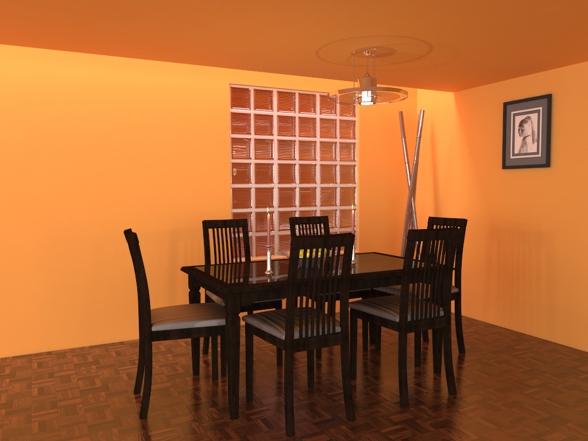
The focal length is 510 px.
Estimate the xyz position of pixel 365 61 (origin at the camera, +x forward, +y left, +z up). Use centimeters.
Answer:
(294, -41, 92)

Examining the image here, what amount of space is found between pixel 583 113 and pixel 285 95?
6.40 feet

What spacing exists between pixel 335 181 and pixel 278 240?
669 mm

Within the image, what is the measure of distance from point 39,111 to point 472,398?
2841mm

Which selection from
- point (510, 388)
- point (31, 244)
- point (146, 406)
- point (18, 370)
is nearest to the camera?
point (146, 406)

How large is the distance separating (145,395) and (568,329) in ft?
8.26

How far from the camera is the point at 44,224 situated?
3.06m

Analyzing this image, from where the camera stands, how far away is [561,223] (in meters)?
3.16

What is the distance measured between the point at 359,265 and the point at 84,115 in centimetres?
191

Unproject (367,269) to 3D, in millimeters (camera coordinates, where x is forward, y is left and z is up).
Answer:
(2569, -372, -245)

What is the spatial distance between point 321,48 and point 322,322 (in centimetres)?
144

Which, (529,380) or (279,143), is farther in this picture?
(279,143)

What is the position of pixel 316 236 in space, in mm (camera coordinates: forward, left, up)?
(2003, -87, -62)

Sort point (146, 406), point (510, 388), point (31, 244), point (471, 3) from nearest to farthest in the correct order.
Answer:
point (471, 3)
point (146, 406)
point (510, 388)
point (31, 244)

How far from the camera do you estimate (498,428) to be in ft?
6.83

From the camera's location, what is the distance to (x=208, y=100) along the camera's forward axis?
3480mm

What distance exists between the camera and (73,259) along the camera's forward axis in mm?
3146

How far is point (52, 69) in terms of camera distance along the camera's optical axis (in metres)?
3.04

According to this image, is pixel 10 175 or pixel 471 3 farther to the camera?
pixel 10 175

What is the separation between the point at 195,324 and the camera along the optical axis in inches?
88.2

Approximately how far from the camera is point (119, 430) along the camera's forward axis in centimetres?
208

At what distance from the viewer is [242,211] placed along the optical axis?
144 inches

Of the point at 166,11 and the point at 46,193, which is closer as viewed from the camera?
the point at 166,11
